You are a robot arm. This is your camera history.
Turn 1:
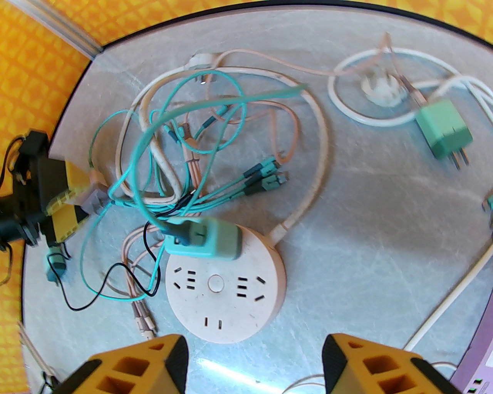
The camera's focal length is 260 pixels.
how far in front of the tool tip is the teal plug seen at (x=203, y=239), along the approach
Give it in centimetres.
7.7cm.
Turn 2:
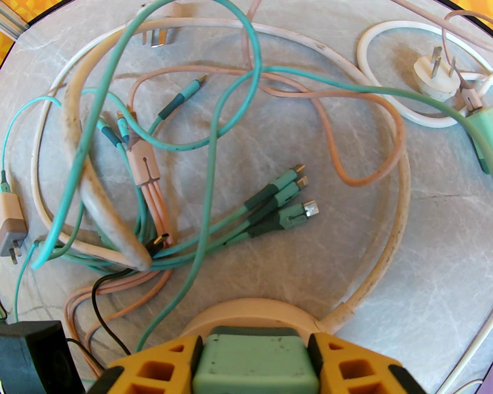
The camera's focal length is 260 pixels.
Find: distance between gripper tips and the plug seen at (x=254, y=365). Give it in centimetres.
2.2cm.
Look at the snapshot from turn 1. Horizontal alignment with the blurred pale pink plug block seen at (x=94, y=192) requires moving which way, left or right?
Left.
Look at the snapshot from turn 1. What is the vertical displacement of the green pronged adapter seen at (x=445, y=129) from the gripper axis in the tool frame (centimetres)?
7.5cm up.
